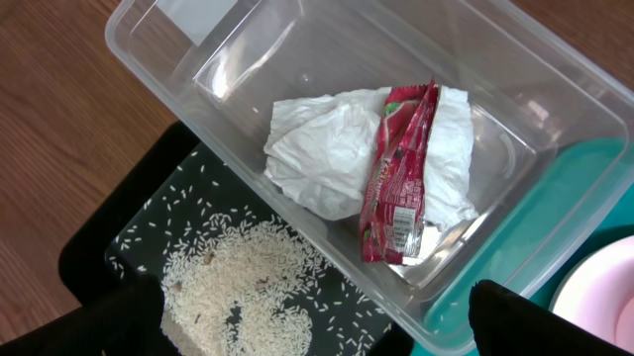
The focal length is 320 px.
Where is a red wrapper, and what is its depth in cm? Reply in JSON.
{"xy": [392, 211], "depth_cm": 24.0}
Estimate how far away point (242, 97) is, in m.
0.310
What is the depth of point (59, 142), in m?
0.337
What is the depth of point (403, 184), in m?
0.240
